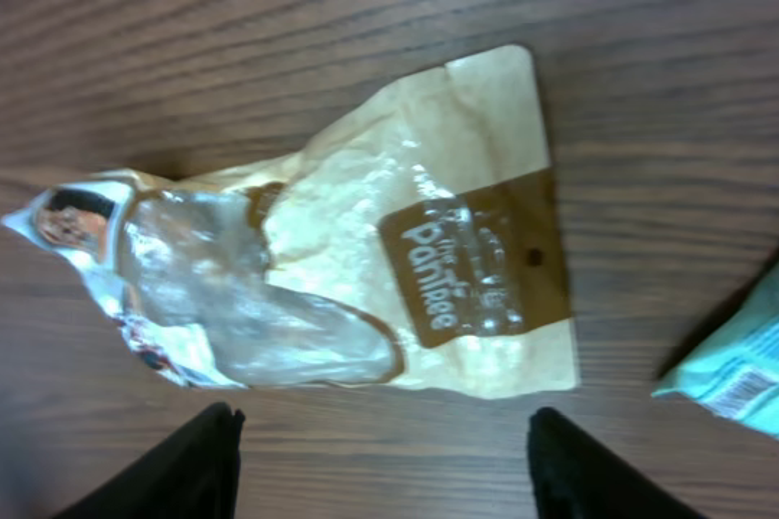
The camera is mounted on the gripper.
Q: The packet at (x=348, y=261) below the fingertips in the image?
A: No.
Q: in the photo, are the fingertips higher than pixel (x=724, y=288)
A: No.
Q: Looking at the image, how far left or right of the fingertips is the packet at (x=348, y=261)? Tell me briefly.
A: Estimate: 1.8 cm left.
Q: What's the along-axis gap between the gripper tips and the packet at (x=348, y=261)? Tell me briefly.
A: About 9.0 cm, forward only.
